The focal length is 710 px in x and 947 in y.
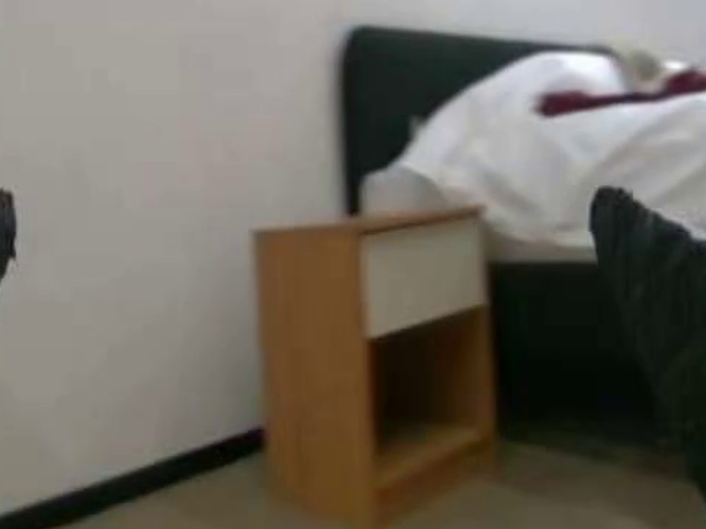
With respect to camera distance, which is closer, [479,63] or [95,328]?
[95,328]

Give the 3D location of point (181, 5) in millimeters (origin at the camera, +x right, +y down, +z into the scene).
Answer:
(-412, -467, 1641)

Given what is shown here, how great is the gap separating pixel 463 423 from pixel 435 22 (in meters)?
1.01

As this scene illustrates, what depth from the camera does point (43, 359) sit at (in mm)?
1425

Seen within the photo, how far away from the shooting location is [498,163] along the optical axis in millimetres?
1658

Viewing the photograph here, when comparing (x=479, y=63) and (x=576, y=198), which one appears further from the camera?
(x=479, y=63)

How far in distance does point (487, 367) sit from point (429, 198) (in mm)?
318

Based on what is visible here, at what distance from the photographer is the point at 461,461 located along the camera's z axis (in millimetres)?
1547

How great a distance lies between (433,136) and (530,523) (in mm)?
705

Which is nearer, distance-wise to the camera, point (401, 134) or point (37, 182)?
point (37, 182)

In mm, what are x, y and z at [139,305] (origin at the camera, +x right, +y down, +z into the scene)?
(-492, 70, 1580)

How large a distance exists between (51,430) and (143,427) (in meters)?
0.22

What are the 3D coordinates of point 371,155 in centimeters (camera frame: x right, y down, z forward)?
(4.4, -23.4, 202.5)

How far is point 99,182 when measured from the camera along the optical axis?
1.51 meters

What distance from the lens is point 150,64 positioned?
1591mm

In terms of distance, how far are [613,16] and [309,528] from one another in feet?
7.00

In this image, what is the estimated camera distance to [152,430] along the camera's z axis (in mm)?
1604

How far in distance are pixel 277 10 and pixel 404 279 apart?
0.73 m

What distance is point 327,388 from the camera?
139.7cm

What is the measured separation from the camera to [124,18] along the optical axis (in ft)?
5.06

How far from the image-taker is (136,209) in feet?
5.16
